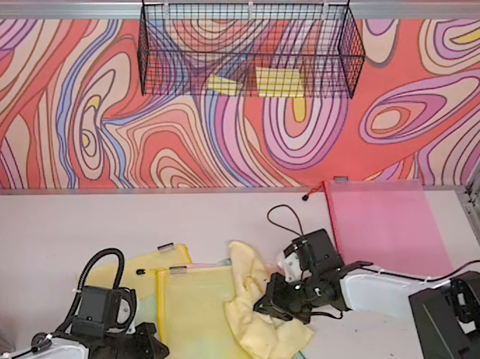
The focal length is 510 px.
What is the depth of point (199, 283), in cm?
105.1
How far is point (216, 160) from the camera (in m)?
1.21
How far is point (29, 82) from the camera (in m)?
1.04
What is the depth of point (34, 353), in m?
0.58
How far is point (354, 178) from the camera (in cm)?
126.0
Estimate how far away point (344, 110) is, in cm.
111.7
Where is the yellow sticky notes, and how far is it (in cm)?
(272, 85), 84.5 cm
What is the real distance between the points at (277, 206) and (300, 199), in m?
0.34
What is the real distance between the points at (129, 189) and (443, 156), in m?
0.75
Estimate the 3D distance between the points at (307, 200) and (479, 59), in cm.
44.7
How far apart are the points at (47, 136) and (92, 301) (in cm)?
53.6
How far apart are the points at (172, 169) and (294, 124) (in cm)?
30.3
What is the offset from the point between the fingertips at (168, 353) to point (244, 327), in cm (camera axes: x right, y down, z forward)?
14.0, -4.2, 3.7
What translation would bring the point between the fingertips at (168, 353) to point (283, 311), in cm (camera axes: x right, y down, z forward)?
20.7, -8.0, -1.5
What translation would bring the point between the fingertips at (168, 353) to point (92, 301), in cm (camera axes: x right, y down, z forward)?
-10.1, -11.6, -16.8
